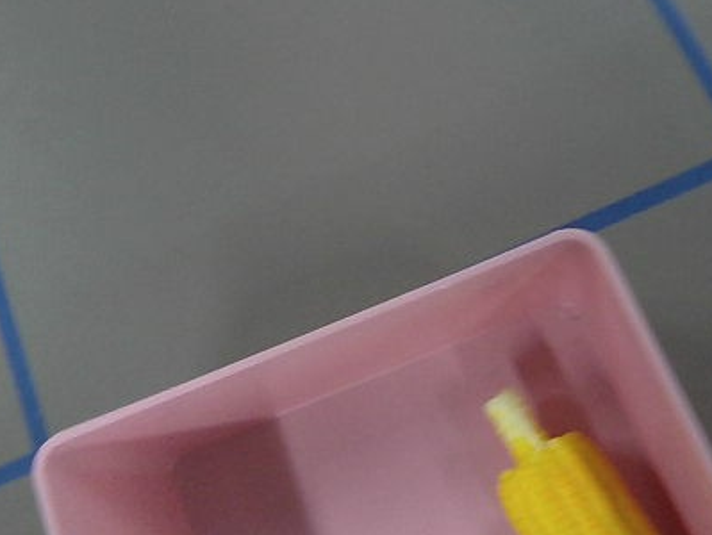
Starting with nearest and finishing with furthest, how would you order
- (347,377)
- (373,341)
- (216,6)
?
(373,341)
(347,377)
(216,6)

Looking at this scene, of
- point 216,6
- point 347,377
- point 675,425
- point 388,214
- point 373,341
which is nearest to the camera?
point 675,425

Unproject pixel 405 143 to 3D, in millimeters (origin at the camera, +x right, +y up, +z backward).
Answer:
(25, 63, -421)

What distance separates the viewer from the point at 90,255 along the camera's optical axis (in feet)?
1.454

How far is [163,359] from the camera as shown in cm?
42.5

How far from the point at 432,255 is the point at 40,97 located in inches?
9.26

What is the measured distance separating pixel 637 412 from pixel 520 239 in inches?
3.86

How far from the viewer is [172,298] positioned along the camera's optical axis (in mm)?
430

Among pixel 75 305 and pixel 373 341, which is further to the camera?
pixel 75 305

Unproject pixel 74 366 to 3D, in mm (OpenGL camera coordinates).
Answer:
(-142, -50, -434)

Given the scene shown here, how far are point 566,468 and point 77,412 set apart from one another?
24.3 cm

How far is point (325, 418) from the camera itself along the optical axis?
0.403 m

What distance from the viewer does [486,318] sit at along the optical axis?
380 mm

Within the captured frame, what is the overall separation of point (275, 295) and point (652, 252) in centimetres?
18.5

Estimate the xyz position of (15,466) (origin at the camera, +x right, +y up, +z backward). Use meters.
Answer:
(-0.168, -0.098, -0.431)

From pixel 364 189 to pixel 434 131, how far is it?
4.7cm

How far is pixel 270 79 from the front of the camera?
442mm

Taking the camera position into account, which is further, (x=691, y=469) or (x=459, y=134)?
(x=459, y=134)

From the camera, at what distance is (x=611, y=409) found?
0.377 metres

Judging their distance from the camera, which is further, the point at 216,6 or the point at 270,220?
the point at 216,6

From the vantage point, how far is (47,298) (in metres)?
0.443

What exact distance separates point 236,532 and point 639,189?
0.253 meters

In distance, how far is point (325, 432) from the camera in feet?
1.318
